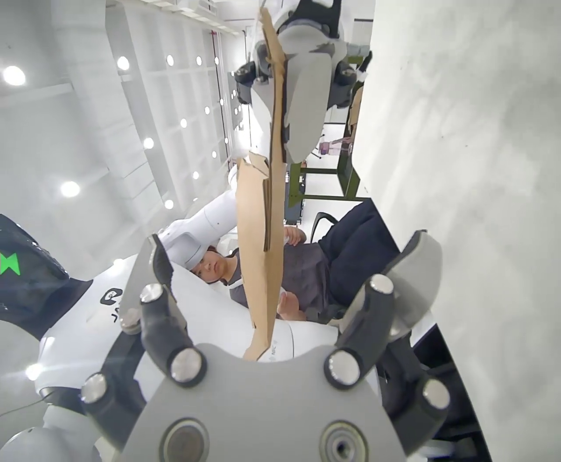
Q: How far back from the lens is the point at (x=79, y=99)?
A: approximately 3.37 m
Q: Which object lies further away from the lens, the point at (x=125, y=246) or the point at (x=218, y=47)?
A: the point at (x=218, y=47)
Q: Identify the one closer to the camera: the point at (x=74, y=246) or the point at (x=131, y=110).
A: the point at (x=74, y=246)
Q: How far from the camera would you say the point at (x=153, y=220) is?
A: approximately 5.06 m
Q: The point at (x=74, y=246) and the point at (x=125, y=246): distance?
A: approximately 0.91 m
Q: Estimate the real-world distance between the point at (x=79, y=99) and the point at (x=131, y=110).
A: approximately 1.26 m
